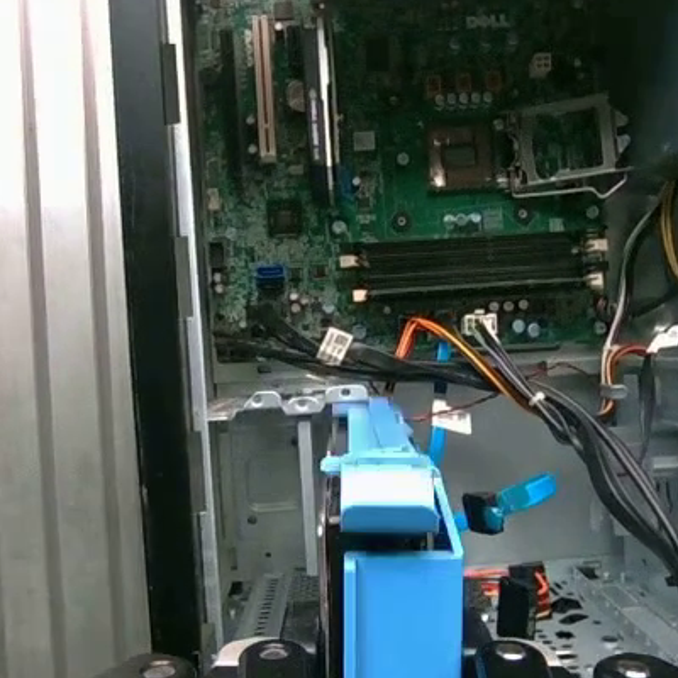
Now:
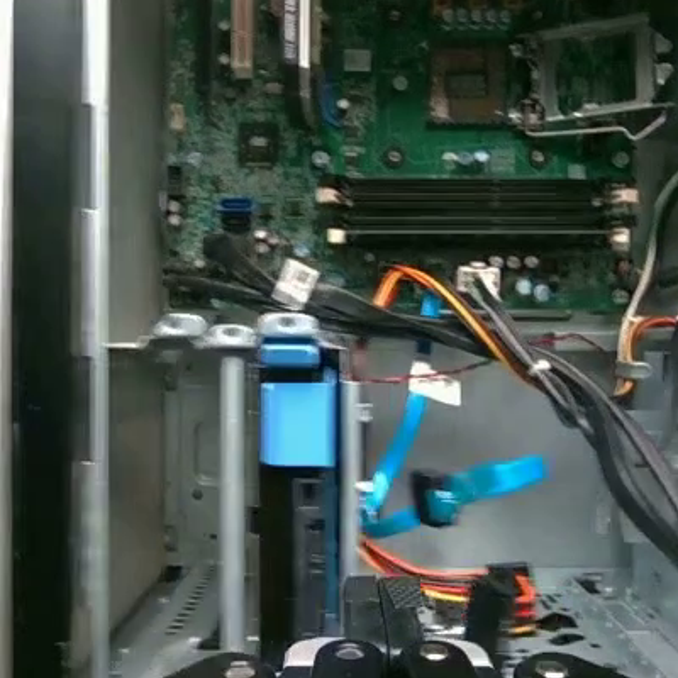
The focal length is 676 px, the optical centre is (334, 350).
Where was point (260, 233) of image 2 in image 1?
[293, 295]
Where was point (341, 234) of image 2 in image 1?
[363, 294]
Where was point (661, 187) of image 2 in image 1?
[628, 234]
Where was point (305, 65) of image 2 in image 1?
[330, 162]
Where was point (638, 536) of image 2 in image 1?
[625, 532]
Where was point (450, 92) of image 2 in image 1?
[445, 163]
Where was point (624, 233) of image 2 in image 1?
[599, 277]
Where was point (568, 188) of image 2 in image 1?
[550, 241]
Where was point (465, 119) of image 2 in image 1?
[459, 186]
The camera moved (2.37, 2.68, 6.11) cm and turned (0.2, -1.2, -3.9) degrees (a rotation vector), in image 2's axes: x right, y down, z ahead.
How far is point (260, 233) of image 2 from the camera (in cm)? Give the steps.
Match in image 1: (293, 295)
Lens distortion: small
With the camera's turn undone = (293, 295) rotated by (-0.2, 1.2, 3.9) degrees = (311, 295)
Parallax in y = 295 - 233 = 62 px
Pixels from centre = 295 - 350 = -55 px
Depth = (focal length · move down - pixels from centre · move ahead) / parallax = (676 · 2.68 - (-55) · 6.11) / 62 = (1811.68 - (-336.05)) / 62 = 2147.73 / 62 = 34.6 cm
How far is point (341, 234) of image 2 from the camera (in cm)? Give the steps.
Match in image 1: (363, 294)
Lens distortion: small
With the camera's turn undone = (363, 294) rotated by (-0.2, 1.2, 3.9) degrees = (381, 299)
Parallax in y = 299 - 234 = 65 px
Pixels from centre = 299 - 350 = -51 px
Depth = (focal length · move down - pixels from centre · move ahead) / parallax = (676 · 2.68 - (-51) · 6.11) / 65 = (1811.68 - (-311.61)) / 65 = 2123.29 / 65 = 32.7 cm
